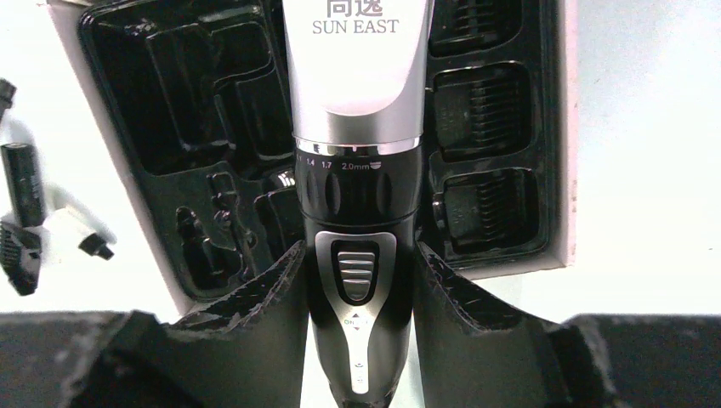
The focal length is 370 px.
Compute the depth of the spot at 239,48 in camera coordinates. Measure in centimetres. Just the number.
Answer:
23.8
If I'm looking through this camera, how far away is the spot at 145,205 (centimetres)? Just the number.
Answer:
23.4
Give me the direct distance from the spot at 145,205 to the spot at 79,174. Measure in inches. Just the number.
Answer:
4.2
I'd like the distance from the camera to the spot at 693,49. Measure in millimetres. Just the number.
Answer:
239
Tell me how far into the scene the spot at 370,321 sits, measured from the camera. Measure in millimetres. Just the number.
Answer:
122
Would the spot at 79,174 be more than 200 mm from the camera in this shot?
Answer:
Yes.
